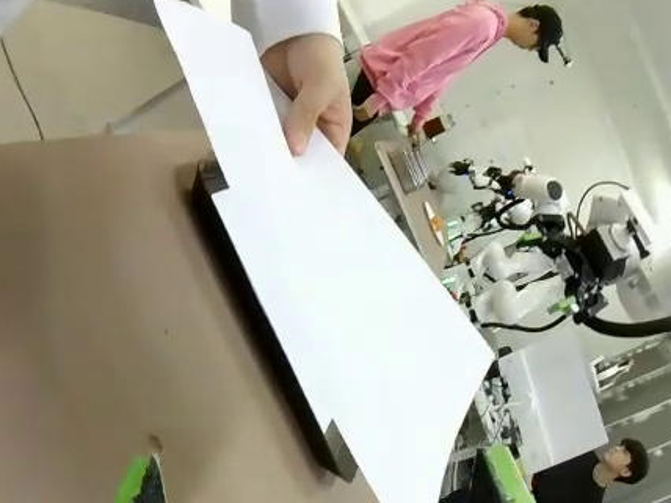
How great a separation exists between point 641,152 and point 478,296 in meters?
2.739

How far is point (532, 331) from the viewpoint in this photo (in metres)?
2.447

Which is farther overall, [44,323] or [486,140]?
[486,140]

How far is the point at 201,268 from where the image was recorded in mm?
548

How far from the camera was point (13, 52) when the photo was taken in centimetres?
156.6

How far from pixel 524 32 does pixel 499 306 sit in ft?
3.999

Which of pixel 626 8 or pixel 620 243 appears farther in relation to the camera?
pixel 626 8

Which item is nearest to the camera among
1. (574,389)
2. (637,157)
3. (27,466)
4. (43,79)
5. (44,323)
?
(27,466)

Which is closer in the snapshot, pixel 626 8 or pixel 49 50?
pixel 49 50

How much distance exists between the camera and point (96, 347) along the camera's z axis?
369 mm

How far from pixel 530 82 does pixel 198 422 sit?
16.698 feet

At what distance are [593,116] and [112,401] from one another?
5169mm

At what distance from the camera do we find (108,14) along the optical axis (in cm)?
225.2

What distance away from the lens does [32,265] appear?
340 millimetres

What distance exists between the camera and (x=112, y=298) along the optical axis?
1.329ft

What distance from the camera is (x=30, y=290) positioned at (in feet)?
1.083

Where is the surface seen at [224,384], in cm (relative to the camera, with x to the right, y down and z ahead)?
(-10.1, 12.2, 50.4)

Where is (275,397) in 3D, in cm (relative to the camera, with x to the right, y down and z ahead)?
(-6.3, 15.3, 58.0)

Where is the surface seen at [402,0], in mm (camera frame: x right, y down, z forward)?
(455, -1642, 3460)

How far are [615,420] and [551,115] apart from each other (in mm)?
2809

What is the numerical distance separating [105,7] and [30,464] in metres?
2.441

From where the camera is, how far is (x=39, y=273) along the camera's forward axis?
0.344 metres

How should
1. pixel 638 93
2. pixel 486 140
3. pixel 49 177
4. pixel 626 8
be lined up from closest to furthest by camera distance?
pixel 49 177 → pixel 626 8 → pixel 638 93 → pixel 486 140
